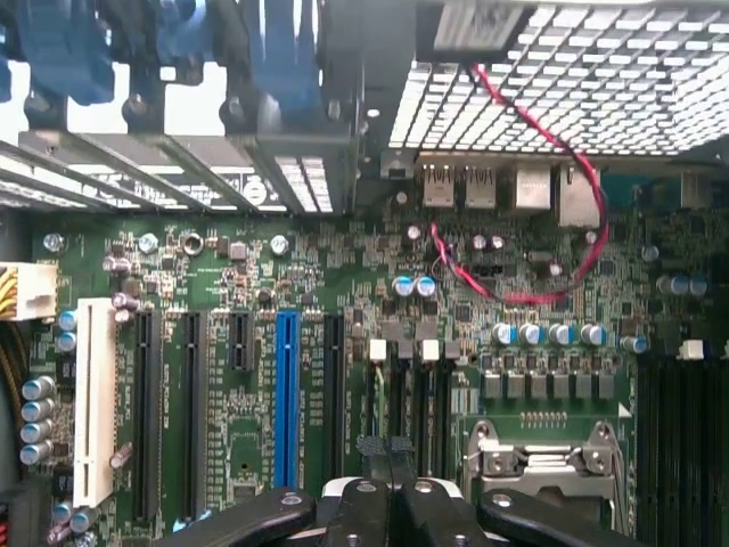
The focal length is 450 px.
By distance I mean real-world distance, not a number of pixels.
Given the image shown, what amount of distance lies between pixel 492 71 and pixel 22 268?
0.617ft

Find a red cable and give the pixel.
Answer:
[594,184]

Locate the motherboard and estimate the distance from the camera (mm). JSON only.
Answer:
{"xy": [228, 274], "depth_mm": 202}

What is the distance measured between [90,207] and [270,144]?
0.432 ft

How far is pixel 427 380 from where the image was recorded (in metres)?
0.200

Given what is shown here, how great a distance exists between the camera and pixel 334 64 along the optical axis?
0.299 ft

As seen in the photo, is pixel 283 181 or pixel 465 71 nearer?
pixel 465 71

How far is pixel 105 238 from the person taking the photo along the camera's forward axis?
20.0 cm

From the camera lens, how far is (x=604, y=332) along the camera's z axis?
0.198 metres

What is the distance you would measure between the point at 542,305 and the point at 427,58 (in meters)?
0.156

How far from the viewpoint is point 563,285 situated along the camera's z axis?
0.206 m

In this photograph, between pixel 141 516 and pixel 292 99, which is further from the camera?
pixel 141 516

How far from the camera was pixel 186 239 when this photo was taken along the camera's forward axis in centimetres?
20.0

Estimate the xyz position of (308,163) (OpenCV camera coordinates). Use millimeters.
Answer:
(-14, -29, 113)

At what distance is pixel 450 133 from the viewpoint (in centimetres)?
15.1

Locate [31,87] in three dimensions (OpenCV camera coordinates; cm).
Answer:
(-6.8, -3.9, 9.1)

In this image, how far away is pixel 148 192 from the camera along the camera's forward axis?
0.557ft

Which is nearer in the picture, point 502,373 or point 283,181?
point 283,181

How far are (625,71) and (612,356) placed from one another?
14.4 centimetres
